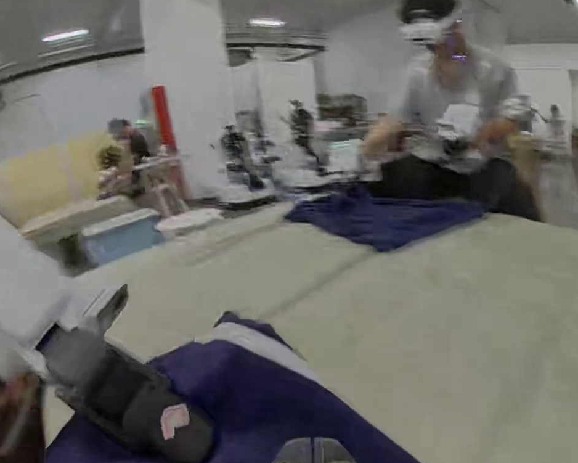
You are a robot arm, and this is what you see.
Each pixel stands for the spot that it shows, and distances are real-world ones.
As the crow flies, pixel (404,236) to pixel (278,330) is 0.440m.
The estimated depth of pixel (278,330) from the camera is 0.503m.
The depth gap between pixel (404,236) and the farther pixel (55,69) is 5.100m.
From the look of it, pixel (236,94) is 5.050m from the camera.
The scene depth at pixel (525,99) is 1.036m.
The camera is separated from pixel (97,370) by 0.192m.
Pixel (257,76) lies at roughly 4.937m from the camera.
